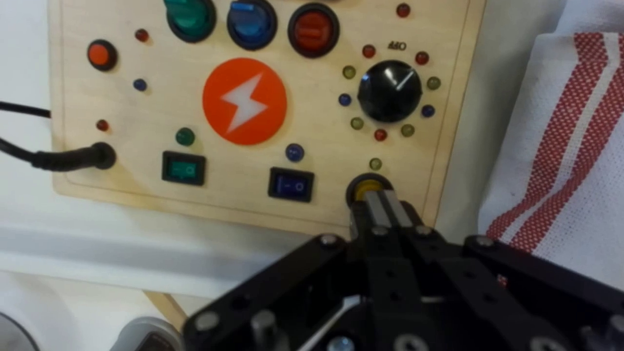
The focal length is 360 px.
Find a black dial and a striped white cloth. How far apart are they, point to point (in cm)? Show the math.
Black dial: pixel (391, 87), depth ≈ 14.9 cm
Striped white cloth: pixel (553, 200), depth ≈ 14.8 cm
Difference in the image plane ≈ 8.2 cm
Depth difference = 14.9 - 14.8 = 0.1 cm
Distance = sqrt(difference in the image plane^2 + depth difference^2) = sqrt(8.2^2 + 0.1^2) = 8.2 cm
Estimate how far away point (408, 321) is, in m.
0.08
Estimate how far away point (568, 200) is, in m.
0.14
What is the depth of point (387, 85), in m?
0.15
